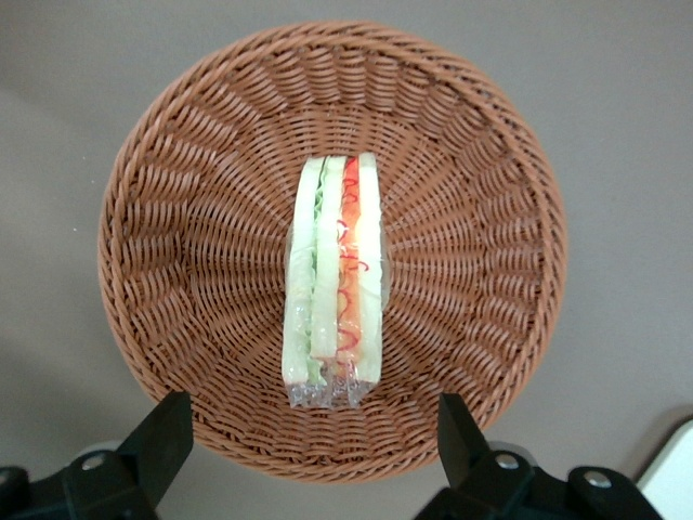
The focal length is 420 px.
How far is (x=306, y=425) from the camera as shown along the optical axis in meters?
0.307

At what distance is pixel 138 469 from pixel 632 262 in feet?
1.147

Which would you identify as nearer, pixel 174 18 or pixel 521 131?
pixel 521 131

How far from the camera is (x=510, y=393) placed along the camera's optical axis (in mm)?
272

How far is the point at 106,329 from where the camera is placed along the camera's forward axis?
12.64 inches

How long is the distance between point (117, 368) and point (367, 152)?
0.253m

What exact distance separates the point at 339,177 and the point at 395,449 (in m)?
0.186

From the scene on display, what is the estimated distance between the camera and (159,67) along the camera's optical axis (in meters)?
0.293

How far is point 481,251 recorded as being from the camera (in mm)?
304

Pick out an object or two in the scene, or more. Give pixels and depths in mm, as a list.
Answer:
- basket [196,217]: 297 mm
- sandwich [335,282]: 217 mm

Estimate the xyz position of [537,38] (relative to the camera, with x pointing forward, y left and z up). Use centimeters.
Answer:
(29.4, -13.3, 16.0)

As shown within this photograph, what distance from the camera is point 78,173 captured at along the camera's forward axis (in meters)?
0.303

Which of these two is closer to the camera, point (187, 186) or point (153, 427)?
point (153, 427)

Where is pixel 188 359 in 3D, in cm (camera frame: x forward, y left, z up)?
(29.5, 11.3, -6.6)

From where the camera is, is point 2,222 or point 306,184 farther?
point 2,222

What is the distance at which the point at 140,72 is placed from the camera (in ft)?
0.961

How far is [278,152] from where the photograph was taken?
290 millimetres

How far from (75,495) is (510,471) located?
3.90 inches
